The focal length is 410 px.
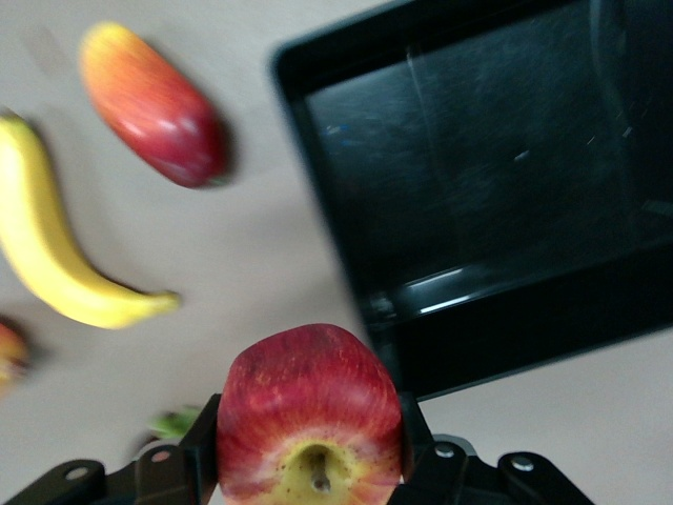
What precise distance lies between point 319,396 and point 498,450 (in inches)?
14.75

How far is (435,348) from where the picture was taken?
32.3cm

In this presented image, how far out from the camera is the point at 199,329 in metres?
0.375

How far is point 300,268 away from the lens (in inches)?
14.06

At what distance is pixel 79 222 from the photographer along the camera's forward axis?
1.128 feet

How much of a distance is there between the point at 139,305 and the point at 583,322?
1.151ft

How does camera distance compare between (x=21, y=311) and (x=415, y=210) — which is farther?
(x=21, y=311)

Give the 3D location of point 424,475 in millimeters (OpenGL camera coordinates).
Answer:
(21, -54, -100)

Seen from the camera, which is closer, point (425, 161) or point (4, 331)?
point (425, 161)

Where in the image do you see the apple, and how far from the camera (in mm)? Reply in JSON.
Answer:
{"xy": [310, 416], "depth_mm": 129}

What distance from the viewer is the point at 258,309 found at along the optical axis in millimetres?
369

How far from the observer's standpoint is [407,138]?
1.057 feet

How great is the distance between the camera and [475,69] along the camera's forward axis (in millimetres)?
306

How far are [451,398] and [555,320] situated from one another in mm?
145

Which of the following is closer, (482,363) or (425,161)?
(482,363)

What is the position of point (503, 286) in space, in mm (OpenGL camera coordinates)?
(146, -26, -363)

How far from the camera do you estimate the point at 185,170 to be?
284 mm

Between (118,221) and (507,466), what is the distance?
343mm
